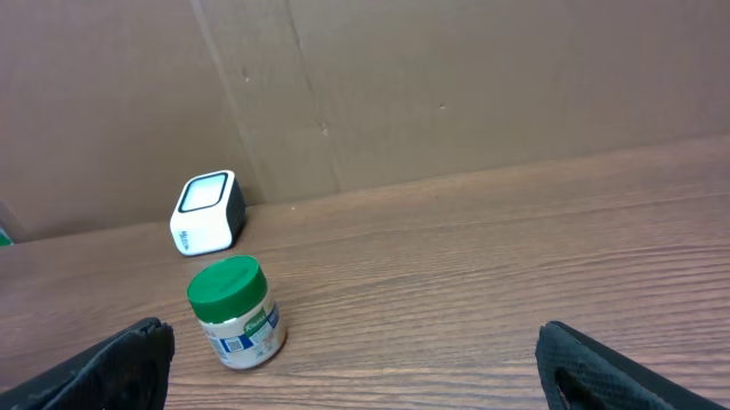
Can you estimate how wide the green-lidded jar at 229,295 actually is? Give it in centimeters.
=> 6.2
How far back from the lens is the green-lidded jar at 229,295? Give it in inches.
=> 11.9
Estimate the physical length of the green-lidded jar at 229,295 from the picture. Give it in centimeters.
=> 10.0
